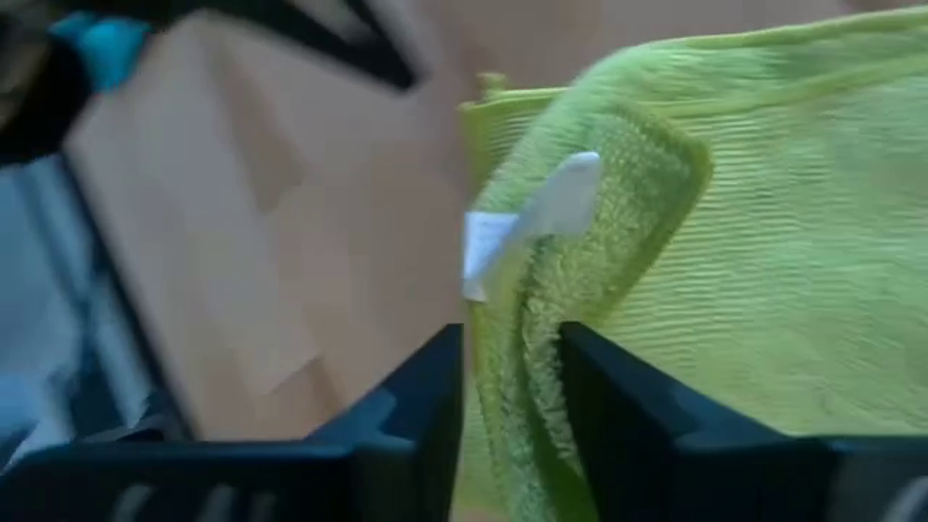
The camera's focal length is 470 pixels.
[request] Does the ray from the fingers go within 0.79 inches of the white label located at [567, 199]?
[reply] no
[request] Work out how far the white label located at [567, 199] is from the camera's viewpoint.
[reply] The distance between the lens and the white label located at [567, 199] is 4.3 inches.
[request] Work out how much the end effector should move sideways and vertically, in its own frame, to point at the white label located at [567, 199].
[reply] To center the white label located at [567, 199] on the tool axis, the gripper moves 0.5 inches right and 1.2 inches up.
